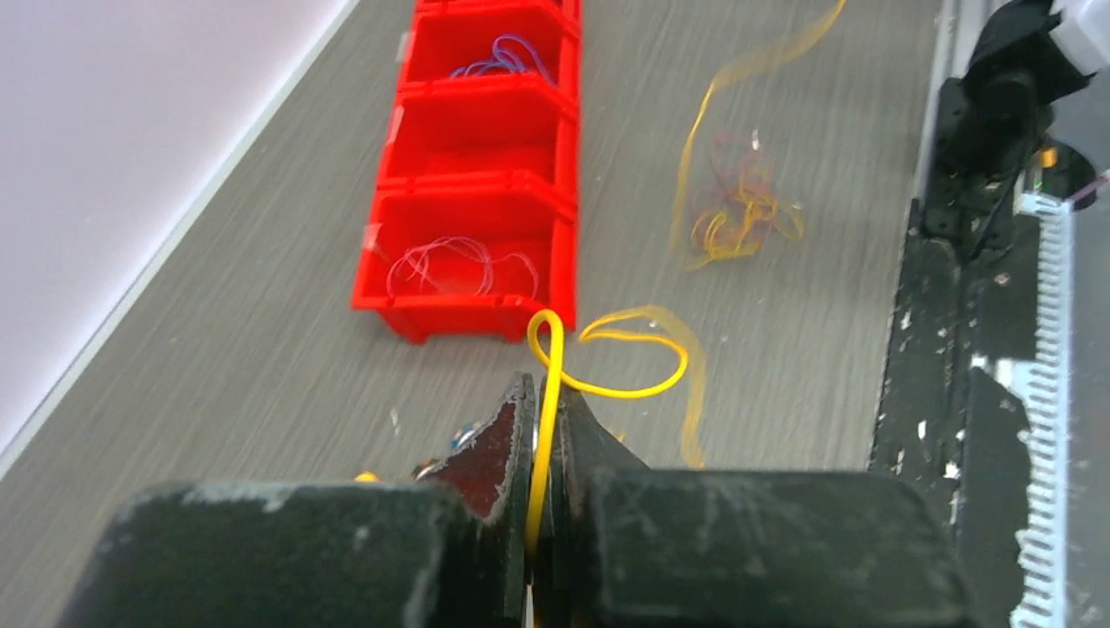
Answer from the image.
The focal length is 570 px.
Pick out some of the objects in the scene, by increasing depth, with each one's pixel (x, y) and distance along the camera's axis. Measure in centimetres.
- white cable: [415, 262], 54.2 cm
- red plastic bin: [528, 233], 54.3 cm
- red plastic bin: [437, 135], 59.9 cm
- red plastic bin: [440, 43], 62.7 cm
- blue cable: [501, 59], 63.9 cm

